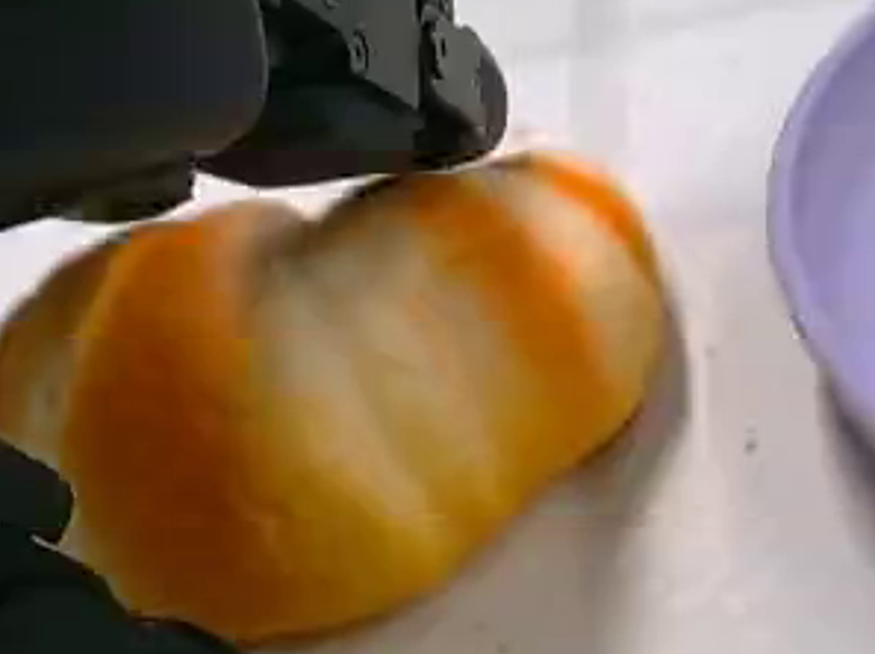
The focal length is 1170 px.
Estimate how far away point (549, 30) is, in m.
0.28
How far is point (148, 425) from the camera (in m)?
0.14
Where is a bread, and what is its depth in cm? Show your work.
Position in the image: (293, 410)
Opposite edges: (287, 207), (384, 610)
Span in the image = √((384 − 287)² + (610 − 207)²) = 415 px
Actual span ≈ 5.5 cm
Distance from the camera = focal length × actual span / span in the image = 1170 × 5.5 / 415 = 15.5 cm
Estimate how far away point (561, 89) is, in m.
0.26
